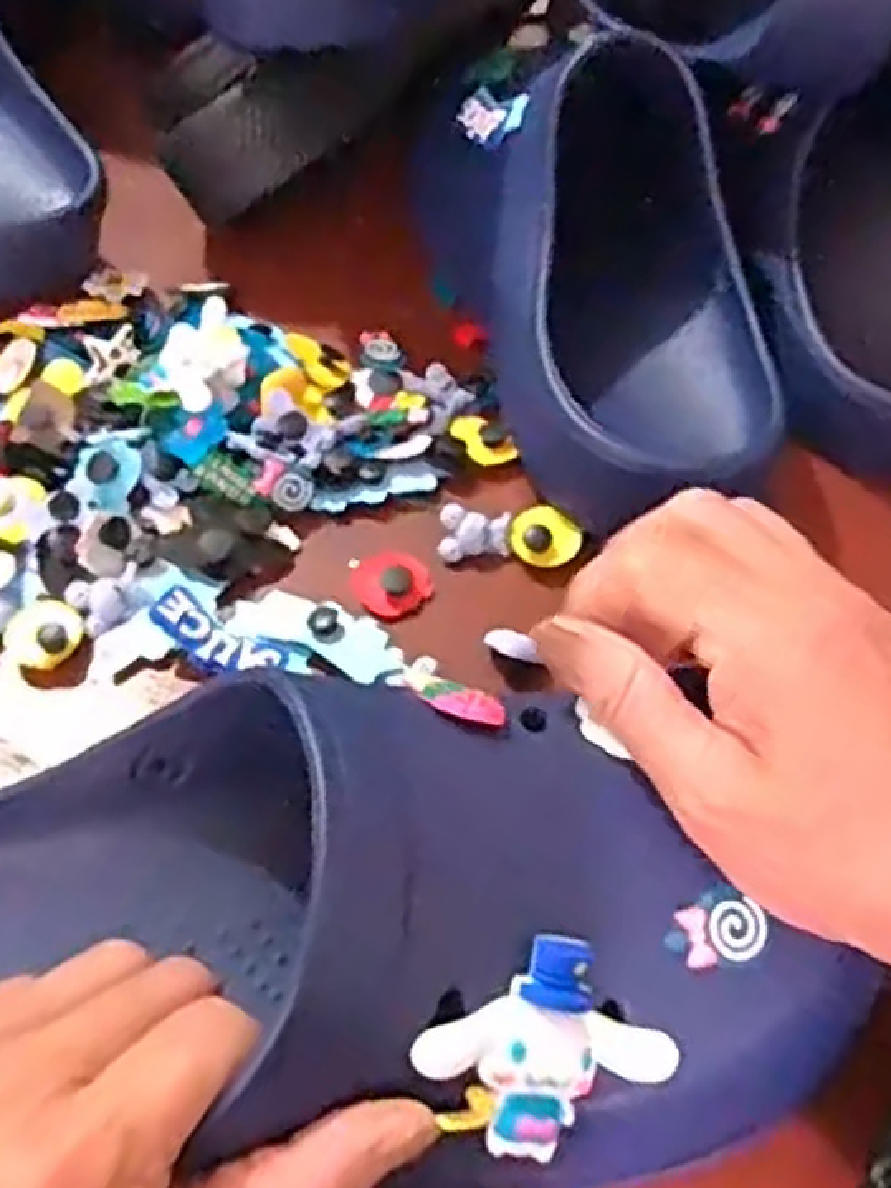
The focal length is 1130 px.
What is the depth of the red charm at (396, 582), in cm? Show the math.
Edge pixels: (348, 586), (434, 586)
Physical size ≈ 2.9 cm
Apparent size = 434 - 348 = 86 px
Distance from the camera = focal length * physical size / apparent size = 1130 * 2.9 / 86 = 38.1 cm
